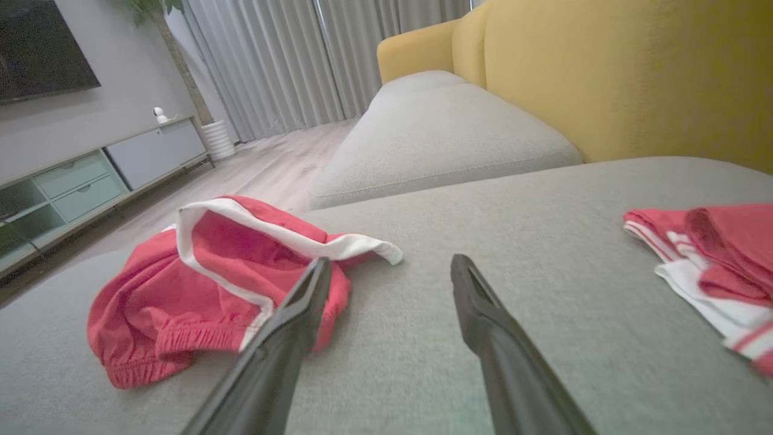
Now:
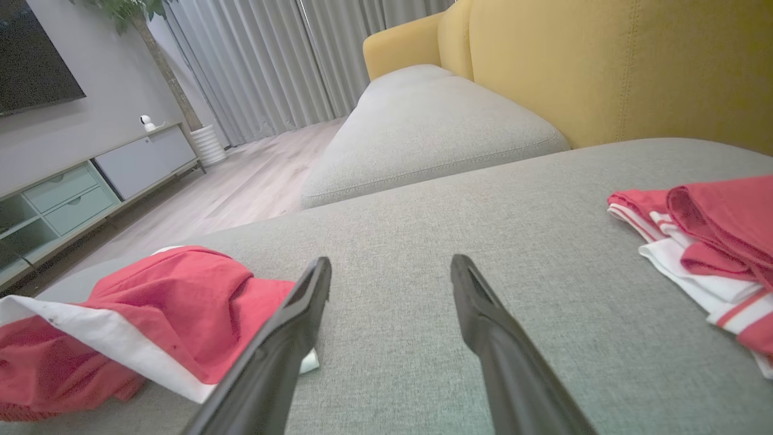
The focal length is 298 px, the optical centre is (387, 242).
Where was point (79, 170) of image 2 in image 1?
[90, 158]
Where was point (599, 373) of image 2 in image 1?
[614, 392]
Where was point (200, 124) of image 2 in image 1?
[212, 119]
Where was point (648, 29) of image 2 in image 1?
[668, 47]
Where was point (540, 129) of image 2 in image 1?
[553, 141]
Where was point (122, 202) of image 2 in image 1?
[130, 191]
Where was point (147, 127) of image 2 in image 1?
[159, 119]
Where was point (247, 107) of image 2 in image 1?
[259, 104]
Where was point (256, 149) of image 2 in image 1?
[265, 146]
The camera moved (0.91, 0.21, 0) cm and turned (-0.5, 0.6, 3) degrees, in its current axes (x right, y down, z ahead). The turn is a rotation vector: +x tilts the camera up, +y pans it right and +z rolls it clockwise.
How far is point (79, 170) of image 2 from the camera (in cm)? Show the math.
In image 1: (90, 158)
Lens distortion: too large to triangulate
Depth by eye ~ 173.8 cm
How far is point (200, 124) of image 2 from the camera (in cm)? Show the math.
In image 1: (212, 119)
Lens distortion: small
Corrected for the turn = (212, 119) rotated by (0.5, -0.6, -3) degrees = (201, 125)
Parallax in x = 201 - 200 = 1 px, too small to triangulate
Depth by eye ~ 302.5 cm
